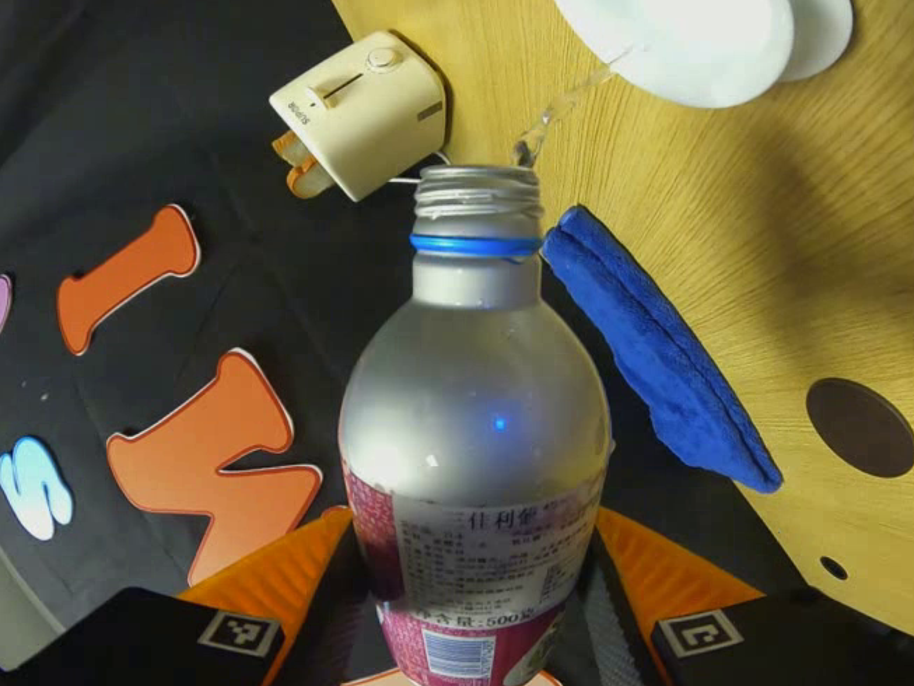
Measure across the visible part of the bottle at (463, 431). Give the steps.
True span ≈ 5.6 cm
Edge pixels: (341, 454), (607, 405)
Span in pixels = √((607 - 341)² + (454 - 405)²) = 270 px
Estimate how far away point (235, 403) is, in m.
0.444
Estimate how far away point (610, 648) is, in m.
0.069
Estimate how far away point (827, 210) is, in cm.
12.8
